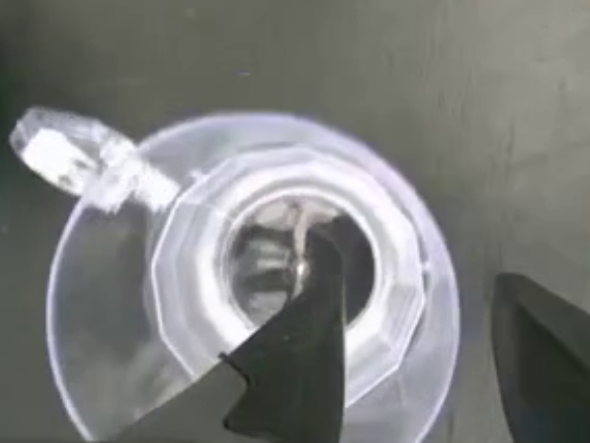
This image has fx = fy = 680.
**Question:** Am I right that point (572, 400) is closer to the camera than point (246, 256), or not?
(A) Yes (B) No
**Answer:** A

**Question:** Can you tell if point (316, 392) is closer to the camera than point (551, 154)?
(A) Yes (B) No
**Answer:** A

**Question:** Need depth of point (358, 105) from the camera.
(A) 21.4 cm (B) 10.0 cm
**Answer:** A

